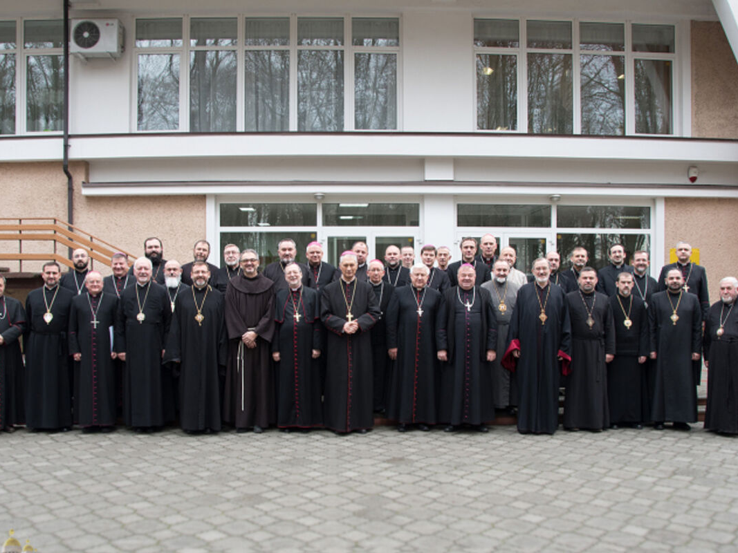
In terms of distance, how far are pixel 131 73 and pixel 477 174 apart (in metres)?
6.76

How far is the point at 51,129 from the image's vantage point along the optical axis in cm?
1206

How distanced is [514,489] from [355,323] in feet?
8.44

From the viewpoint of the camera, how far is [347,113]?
1199cm

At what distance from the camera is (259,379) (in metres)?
6.83

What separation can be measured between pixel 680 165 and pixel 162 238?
31.9ft

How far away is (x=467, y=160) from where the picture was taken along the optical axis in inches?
458

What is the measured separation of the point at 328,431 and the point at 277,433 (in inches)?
21.6

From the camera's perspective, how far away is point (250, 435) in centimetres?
666

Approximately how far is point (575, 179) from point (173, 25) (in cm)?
810

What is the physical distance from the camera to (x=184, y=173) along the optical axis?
455 inches

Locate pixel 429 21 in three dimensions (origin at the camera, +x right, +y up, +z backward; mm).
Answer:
(1131, 4741, -11799)

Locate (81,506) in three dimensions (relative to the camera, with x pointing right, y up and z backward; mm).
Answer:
(-1983, -1589, -4363)

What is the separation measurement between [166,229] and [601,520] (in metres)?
9.36

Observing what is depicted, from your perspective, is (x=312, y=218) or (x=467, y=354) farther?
(x=312, y=218)

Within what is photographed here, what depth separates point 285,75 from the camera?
12.0 metres

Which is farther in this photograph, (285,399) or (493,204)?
(493,204)

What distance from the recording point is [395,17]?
39.2 feet

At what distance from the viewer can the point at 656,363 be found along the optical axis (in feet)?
23.5

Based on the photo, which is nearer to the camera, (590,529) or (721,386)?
(590,529)

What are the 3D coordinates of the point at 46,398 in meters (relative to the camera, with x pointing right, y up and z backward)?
(-3.44, -1.30, -6.74)

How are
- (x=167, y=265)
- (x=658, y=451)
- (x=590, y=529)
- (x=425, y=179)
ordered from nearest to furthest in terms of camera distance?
1. (x=590, y=529)
2. (x=658, y=451)
3. (x=167, y=265)
4. (x=425, y=179)

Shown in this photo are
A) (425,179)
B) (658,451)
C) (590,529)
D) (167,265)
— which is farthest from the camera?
(425,179)
